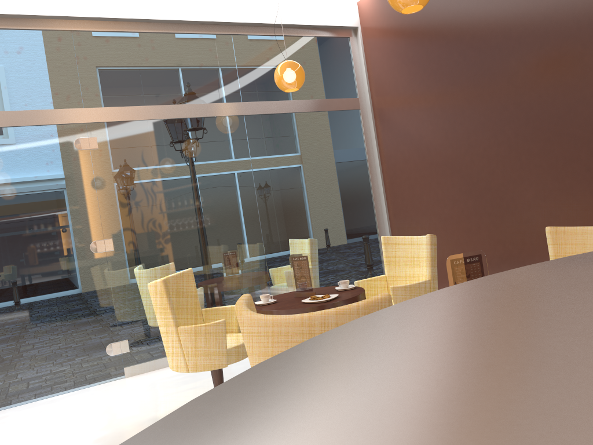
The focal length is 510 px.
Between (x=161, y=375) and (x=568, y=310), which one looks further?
(x=161, y=375)

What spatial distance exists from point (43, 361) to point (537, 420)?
199 inches

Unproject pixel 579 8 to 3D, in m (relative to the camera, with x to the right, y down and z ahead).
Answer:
(2.07, -1.56, 3.74)

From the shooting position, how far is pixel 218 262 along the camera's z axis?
546 centimetres

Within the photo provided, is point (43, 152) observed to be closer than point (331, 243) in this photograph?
Yes

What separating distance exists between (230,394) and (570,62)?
13.7 feet

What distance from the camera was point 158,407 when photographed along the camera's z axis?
13.1ft

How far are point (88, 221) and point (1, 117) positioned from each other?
119cm

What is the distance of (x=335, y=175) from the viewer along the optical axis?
20.2 ft

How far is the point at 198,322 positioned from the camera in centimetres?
410

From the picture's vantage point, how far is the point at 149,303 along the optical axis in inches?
202

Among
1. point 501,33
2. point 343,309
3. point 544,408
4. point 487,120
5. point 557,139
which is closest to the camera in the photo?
point 544,408

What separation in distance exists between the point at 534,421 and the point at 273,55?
5.86m

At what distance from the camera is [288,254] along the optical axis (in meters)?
5.82

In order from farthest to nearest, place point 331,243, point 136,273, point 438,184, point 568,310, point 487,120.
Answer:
point 331,243 > point 438,184 > point 136,273 > point 487,120 > point 568,310

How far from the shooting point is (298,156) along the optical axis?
595 centimetres

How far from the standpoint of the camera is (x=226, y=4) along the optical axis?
5.57 m

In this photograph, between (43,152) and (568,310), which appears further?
(43,152)

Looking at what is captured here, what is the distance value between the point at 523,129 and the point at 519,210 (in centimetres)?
71

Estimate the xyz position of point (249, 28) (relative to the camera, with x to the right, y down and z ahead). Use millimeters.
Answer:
(-529, -2173, 5761)

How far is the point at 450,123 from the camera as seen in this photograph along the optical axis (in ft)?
17.1

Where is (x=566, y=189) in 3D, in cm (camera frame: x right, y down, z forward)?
(214, -26, 408)

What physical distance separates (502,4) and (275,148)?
8.77 ft
